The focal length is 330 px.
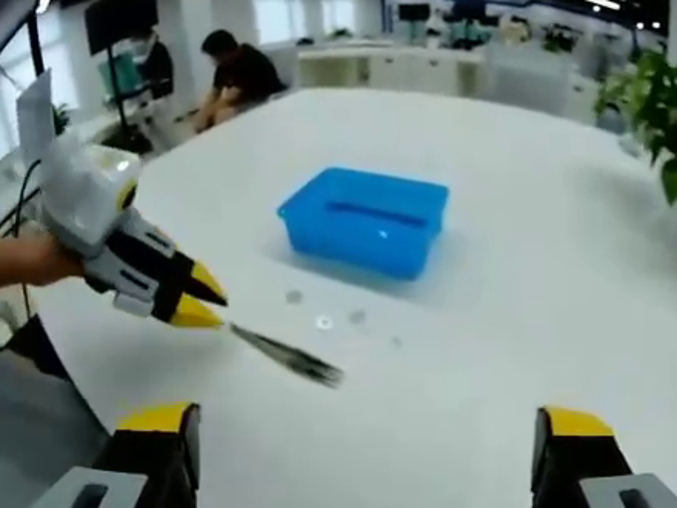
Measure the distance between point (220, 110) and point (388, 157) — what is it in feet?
5.79

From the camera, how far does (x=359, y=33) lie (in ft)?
15.60

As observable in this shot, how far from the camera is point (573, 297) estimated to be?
280 millimetres

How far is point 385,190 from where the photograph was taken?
0.41 meters

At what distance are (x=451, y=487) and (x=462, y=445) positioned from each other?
0.112 feet

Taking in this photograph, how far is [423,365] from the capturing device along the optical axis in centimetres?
25.5

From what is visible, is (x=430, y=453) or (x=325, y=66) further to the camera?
(x=325, y=66)

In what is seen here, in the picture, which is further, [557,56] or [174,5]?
[174,5]

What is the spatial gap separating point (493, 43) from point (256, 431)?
68.52 inches

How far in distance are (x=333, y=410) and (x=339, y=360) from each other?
0.152ft

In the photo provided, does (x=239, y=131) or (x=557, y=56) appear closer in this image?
(x=239, y=131)

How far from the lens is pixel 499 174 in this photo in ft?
1.63

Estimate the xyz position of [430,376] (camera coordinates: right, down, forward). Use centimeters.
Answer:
(7.4, 10.1, 24.6)

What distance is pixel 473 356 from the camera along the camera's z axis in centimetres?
25.4

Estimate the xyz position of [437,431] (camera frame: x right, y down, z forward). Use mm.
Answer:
(71, 133, 208)

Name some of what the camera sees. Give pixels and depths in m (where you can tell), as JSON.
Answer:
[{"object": "metal tweezers", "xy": [285, 356], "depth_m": 0.278}, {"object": "blue container", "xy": [363, 219]}]

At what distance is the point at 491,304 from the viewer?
0.29m

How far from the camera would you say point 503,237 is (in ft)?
1.21
